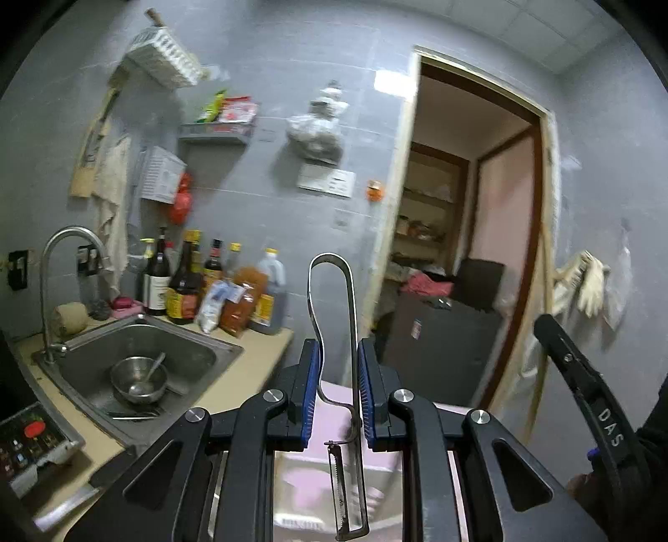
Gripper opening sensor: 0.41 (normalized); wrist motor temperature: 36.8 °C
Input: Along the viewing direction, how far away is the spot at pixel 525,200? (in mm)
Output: 1139 millimeters
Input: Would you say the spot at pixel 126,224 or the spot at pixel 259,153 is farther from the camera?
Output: the spot at pixel 259,153
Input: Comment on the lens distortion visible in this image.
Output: The image has a wide-angle, fisheye look, with dark rounded corners and a curving door frame.
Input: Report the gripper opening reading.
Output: The gripper opening reading is 0.41 (normalized).
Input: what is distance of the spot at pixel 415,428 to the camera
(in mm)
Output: 63 millimeters
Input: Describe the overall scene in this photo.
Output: A two-fingered gripper holds a looped metal utensil upright in a kitchen with grey tiled walls. On the left, a sink with a curved faucet sits in a pale counter lined with bottles, and a metal pot rests in the sink. On the right, an open doorway leads to another room with shelves and a dark, boxy object.
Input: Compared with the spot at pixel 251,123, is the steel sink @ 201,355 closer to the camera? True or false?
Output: true
